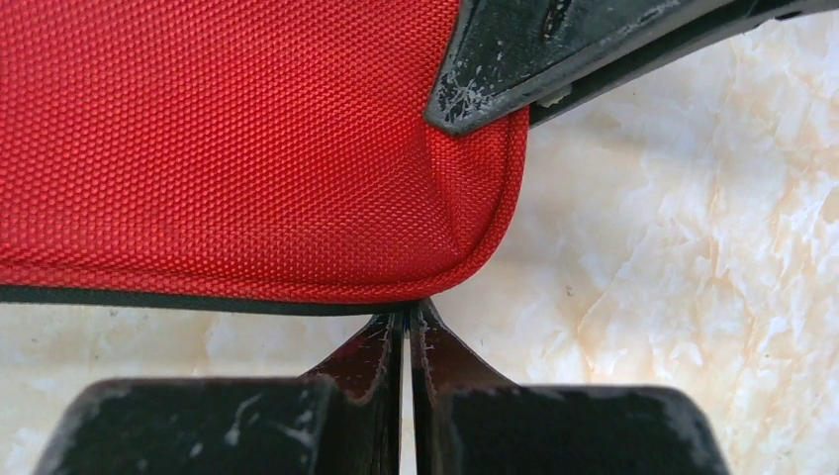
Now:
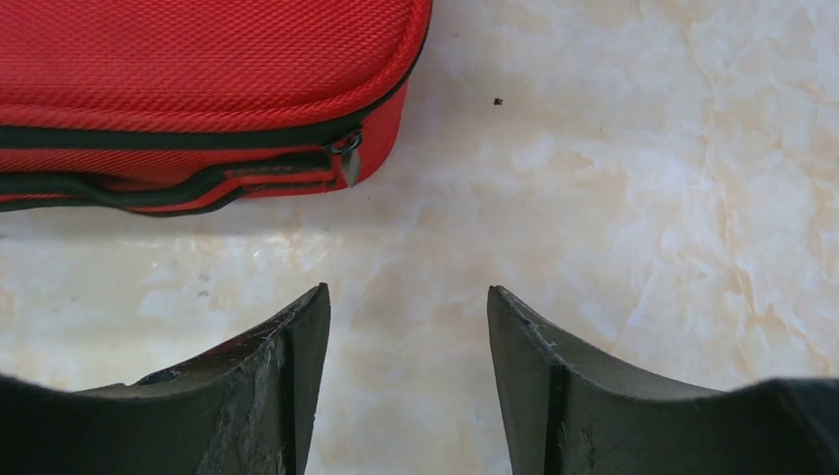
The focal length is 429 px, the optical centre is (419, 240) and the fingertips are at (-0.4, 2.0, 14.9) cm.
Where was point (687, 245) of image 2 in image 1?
[679, 213]
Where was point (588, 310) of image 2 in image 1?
[588, 260]
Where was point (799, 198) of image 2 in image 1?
[775, 181]
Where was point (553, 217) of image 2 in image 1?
[576, 174]
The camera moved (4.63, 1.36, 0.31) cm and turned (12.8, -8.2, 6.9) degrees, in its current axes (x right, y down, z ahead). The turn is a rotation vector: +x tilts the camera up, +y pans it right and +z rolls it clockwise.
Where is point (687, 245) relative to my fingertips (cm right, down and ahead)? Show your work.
In image 1: (679, 213)
Lens distortion: small
With the camera's turn undone = (679, 213) rotated by (-12.8, 8.2, -6.9) degrees = (773, 273)
Shift in x = 773 - 687 = 86 px
Pixels from centre = 773 - 419 = 354 px
Depth = (focal length × move right - pixels from centre × move ahead) / shift = (429 × 4.63 - 354 × 0.31) / 86 = (1986.27 - 109.74) / 86 = 1876.53 / 86 = 21.8 cm
Right of the camera = (x - centre x) × depth / focal length = (687 - 419) × 21.8 / 429 = 13.6 cm
Down from the camera = (y - centre y) × depth / focal length = (245 - 240) × 21.8 / 429 = 0.3 cm
From the fingertips = (right, down, depth) - fingertips = (13.6, 0.3, 21.8) - (-0.4, 2.0, 14.9) = (14.0, -1.7, 6.9) cm
Is that point where the fingertips would close? no
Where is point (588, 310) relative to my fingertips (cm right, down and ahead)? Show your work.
In image 1: (588, 260)
Lens distortion: small
With the camera's turn undone = (588, 260) rotated by (-12.8, 8.2, -6.9) degrees = (678, 337)
Shift in x = 678 - 588 = 90 px
Pixels from centre = 678 - 419 = 259 px
Depth = (focal length × move right - pixels from centre × move ahead) / shift = (429 × 4.63 - 259 × 0.31) / 90 = (1986.27 - 80.29) / 90 = 1905.98 / 90 = 21.2 cm
Right of the camera = (x - centre x) × depth / focal length = (588 - 419) × 21.2 / 429 = 8.4 cm
Down from the camera = (y - centre y) × depth / focal length = (310 - 240) × 21.2 / 429 = 3.5 cm
From the fingertips = (right, down, depth) - fingertips = (8.4, 3.5, 21.2) - (-0.4, 2.0, 14.9) = (8.8, 1.5, 6.3) cm
Is that point where the fingertips would close? no
